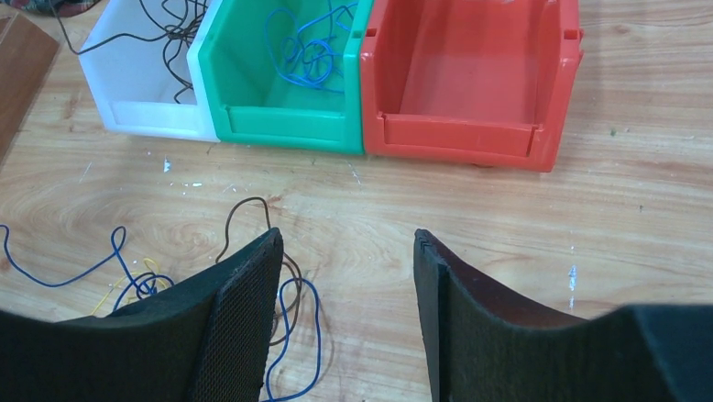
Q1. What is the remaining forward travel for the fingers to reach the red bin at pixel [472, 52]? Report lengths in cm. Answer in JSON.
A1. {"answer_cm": 20.3}

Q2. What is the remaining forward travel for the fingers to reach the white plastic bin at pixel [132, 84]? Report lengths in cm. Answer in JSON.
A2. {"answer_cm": 21.5}

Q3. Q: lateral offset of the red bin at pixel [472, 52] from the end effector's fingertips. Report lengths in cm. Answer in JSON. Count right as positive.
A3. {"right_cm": 9.1}

